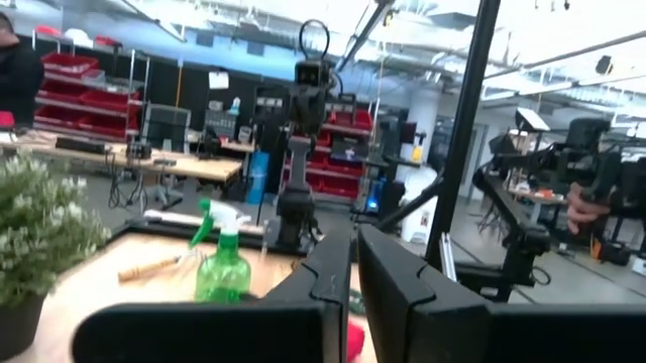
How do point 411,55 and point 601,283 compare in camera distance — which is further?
point 411,55

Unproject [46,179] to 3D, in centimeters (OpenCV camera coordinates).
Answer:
(-28.9, -0.5, 33.5)

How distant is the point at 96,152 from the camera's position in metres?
1.959

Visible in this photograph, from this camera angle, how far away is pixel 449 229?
2.639 ft

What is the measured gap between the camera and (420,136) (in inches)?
173.03

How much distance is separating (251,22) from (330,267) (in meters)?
5.383

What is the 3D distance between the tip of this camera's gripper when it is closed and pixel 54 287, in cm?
34.1

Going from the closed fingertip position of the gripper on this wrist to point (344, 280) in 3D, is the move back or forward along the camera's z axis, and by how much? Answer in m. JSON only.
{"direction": "back", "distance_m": 0.040}

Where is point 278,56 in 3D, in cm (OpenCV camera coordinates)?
(-73.0, -196.4, 500.7)

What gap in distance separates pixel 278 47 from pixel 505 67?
3.405 m

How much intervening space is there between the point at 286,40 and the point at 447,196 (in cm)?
482.1

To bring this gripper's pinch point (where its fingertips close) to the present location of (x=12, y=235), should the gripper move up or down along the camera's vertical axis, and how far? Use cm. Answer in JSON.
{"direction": "down", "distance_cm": 2.8}

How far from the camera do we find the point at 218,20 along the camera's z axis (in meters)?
4.754

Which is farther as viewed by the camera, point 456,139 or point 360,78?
point 360,78

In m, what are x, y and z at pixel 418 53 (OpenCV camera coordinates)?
(1.401, -1.977, 4.915)

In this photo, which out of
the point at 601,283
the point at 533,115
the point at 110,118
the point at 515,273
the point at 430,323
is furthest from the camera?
the point at 533,115

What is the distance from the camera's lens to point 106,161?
1.955 m

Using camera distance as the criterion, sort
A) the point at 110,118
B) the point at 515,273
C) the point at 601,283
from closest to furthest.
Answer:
the point at 515,273 < the point at 601,283 < the point at 110,118

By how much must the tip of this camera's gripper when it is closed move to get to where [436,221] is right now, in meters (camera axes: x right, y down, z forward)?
(0.264, 0.072, 0.698)

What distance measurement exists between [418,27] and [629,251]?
4472 mm

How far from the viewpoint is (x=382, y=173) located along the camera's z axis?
4.611 metres

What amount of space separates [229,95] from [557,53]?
458.5cm

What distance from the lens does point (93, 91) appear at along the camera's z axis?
4.484 metres

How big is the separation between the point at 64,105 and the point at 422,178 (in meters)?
4.926

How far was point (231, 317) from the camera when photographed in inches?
1.40

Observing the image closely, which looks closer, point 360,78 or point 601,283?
point 601,283

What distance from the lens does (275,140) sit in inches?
182.94
